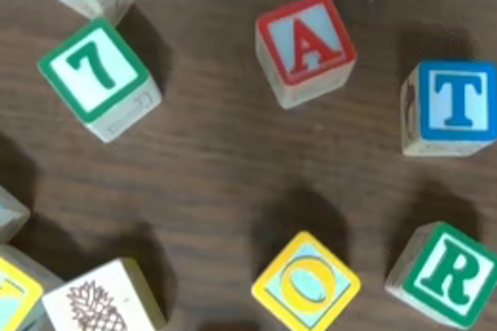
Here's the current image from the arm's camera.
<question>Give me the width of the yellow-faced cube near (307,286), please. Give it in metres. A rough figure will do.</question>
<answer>about 0.03 metres</answer>
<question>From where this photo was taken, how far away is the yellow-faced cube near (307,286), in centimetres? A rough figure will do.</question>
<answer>about 22 centimetres</answer>
